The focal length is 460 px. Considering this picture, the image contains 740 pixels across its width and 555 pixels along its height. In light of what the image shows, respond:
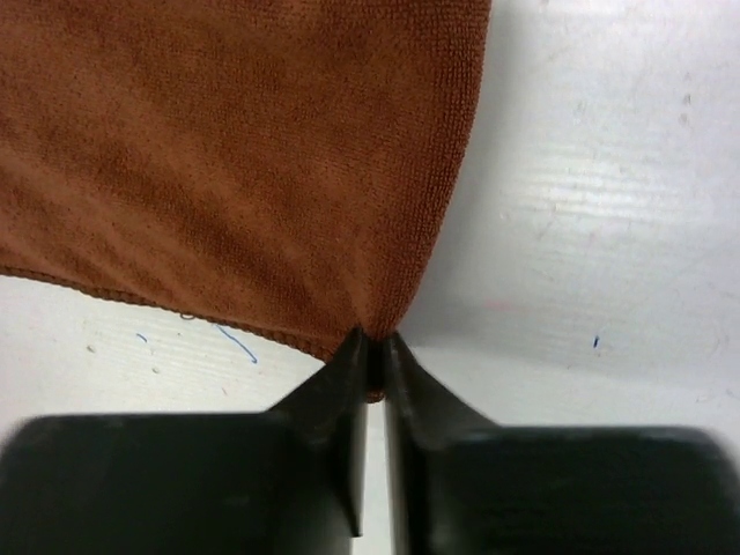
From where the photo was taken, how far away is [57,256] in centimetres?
18.3

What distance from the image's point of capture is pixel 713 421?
15.9 centimetres

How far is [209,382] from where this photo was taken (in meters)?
0.20

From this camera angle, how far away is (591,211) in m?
0.13

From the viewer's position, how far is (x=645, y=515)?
0.03 m

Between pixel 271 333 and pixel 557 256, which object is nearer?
pixel 557 256

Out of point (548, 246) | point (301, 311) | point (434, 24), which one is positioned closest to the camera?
point (434, 24)

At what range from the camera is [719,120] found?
0.381 feet

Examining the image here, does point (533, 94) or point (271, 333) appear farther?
point (271, 333)

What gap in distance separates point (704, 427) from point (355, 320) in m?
0.13

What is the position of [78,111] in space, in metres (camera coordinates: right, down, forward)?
(-0.103, -0.059, 0.153)

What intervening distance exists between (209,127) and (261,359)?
9.1 cm

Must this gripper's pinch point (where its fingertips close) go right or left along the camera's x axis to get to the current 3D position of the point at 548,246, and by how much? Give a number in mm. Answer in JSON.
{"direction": "right", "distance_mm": 54}

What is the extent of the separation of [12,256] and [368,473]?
0.582 ft

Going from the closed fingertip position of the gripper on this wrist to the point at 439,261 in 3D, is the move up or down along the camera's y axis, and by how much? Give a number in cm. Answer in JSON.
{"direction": "up", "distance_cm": 2.5}

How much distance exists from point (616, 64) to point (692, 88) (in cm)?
2.0

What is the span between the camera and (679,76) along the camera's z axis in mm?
113

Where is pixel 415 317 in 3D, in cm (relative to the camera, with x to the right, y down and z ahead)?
(1.3, 1.2, 16.2)

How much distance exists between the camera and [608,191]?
0.425 ft

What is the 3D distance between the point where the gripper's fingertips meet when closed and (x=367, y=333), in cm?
0.5

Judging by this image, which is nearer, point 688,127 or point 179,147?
point 688,127

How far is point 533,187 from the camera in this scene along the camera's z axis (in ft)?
0.44

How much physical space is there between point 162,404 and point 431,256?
0.490 ft

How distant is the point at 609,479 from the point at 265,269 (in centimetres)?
14.7

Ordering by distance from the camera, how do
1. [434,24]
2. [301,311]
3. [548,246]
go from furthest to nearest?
[301,311], [548,246], [434,24]

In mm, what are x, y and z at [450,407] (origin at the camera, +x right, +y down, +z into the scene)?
(13, 23, 85)

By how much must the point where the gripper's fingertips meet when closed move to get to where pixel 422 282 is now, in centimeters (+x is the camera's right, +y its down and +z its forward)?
(1.6, -1.9, 0.6)
